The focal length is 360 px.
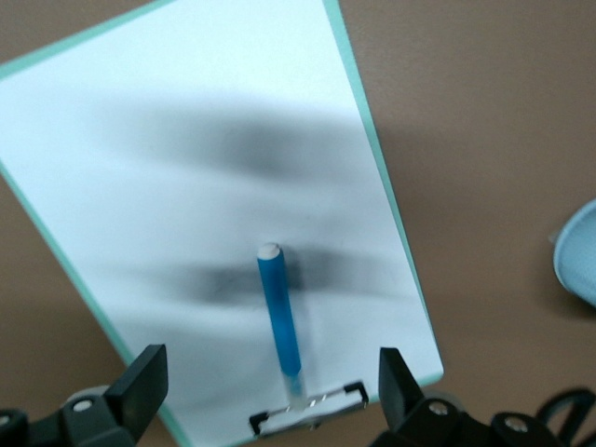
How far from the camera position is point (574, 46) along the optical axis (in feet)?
0.705

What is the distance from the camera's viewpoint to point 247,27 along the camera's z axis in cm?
20.3

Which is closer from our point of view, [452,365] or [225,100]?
[225,100]

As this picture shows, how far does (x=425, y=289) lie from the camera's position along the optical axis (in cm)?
26.2

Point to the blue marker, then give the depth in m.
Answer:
(280,313), 0.246 m

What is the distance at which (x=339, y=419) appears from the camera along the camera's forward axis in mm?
297

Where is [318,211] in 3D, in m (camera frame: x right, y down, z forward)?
(0.012, -0.009, 0.238)

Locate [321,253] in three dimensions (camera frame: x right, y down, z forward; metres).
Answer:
(0.015, 0.020, 0.247)

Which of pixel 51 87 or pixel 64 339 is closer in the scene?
pixel 51 87

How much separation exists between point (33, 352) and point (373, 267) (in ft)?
0.843

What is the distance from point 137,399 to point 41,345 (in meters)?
0.197

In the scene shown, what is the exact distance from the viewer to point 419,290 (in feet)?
0.853

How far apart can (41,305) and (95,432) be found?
7.98 inches

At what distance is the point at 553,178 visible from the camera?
9.44 inches

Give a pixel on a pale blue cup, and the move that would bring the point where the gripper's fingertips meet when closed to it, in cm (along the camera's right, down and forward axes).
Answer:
[579, 256], offset (19.3, -3.9, 6.9)

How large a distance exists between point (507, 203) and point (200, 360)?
24.7 centimetres

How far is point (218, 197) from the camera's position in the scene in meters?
0.232

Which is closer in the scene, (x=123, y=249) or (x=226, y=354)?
(x=123, y=249)

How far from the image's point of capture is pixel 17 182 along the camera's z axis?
22.4 cm

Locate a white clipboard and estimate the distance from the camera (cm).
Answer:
[206, 176], 22.7 cm
